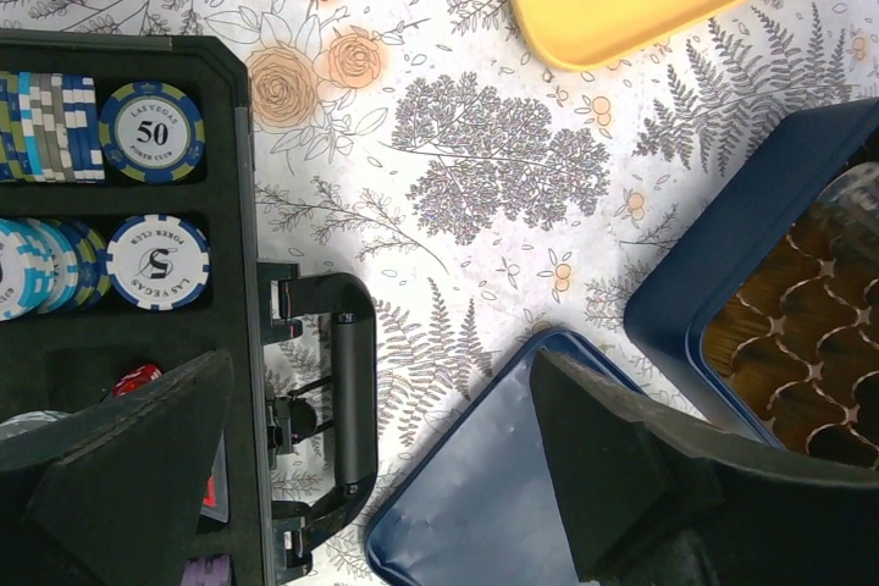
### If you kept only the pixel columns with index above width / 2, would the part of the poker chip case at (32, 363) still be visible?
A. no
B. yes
A

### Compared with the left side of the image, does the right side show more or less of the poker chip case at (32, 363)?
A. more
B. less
B

